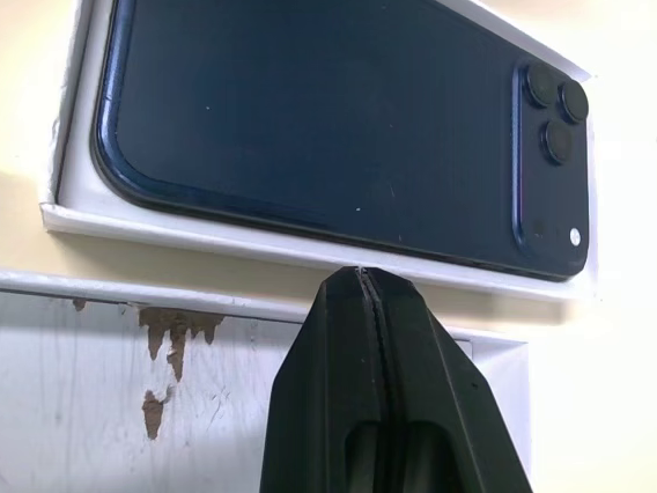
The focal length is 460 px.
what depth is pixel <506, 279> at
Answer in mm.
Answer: about 149 mm
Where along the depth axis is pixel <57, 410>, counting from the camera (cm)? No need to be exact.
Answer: about 9 cm
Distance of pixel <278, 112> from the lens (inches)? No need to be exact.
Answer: about 4 in
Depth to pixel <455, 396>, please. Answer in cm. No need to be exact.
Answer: about 6 cm
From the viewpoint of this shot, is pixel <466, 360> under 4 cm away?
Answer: no
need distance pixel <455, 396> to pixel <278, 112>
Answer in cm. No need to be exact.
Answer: about 7 cm
